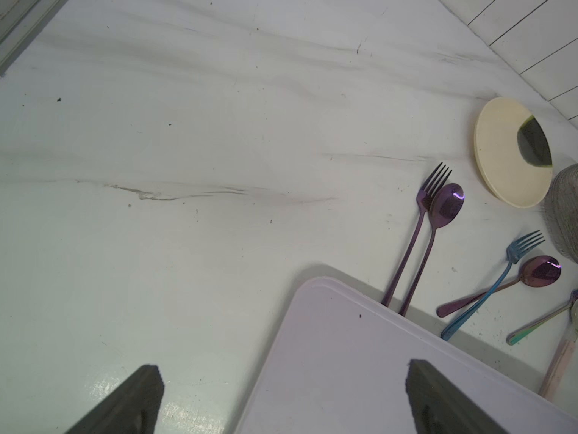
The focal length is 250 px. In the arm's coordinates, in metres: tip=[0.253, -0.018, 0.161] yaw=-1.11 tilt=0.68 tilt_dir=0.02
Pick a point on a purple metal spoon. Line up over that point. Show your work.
Purple metal spoon: at (447, 204)
Going straight down, the gripper lands at: (214, 308)
Offset right in the image ≈ 0.273 m
Offset up in the image ≈ 0.103 m
Image right, in the arm's axes = (cos(yaw), sin(yaw)) = (cos(-1.11), sin(-1.11)) = (0.445, -0.896)
Image up, in the arm's axes = (-sin(yaw), cos(yaw)) = (0.896, 0.445)
Move = offset right × image right + offset up × image up = 0.273 × (0.445, -0.896) + 0.103 × (0.896, 0.445) = (0.214, -0.199) m
Target = tip + move = (0.253, -0.018) + (0.214, -0.199) = (0.467, -0.217) m
Distance to move = √(0.214² + (-0.199)²) = 0.292 m
Lined up before moving (within 0.02 m)? 0.292 ≥ 0.02, so no
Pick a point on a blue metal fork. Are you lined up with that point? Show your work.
Blue metal fork: at (513, 258)
Going straight down, the gripper lands at: (214, 308)
Offset right in the image ≈ 0.408 m
Offset up in the image ≈ 0.042 m
Image right, in the arm's axes = (cos(yaw), sin(yaw)) = (cos(-1.11), sin(-1.11)) = (0.445, -0.896)
Image up, in the arm's axes = (-sin(yaw), cos(yaw)) = (0.896, 0.445)
Move = offset right × image right + offset up × image up = 0.408 × (0.445, -0.896) + 0.042 × (0.896, 0.445) = (0.219, -0.347) m
Target = tip + move = (0.253, -0.018) + (0.219, -0.347) = (0.472, -0.365) m
Distance to move = √(0.219² + (-0.347)²) = 0.410 m
Lined up (within 0.02 m)? 0.410 ≥ 0.02, so no
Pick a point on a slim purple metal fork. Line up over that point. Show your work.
Slim purple metal fork: at (421, 221)
Going straight down, the gripper lands at: (214, 308)
Offset right in the image ≈ 0.248 m
Offset up in the image ≈ 0.085 m
Image right, in the arm's axes = (cos(yaw), sin(yaw)) = (cos(-1.11), sin(-1.11)) = (0.445, -0.896)
Image up, in the arm's axes = (-sin(yaw), cos(yaw)) = (0.896, 0.445)
Move = offset right × image right + offset up × image up = 0.248 × (0.445, -0.896) + 0.085 × (0.896, 0.445) = (0.187, -0.184) m
Target = tip + move = (0.253, -0.018) + (0.187, -0.184) = (0.440, -0.202) m
Distance to move = √(0.187² + (-0.184)²) = 0.262 m
Lined up before moving (within 0.02 m)? 0.262 ≥ 0.02, so no
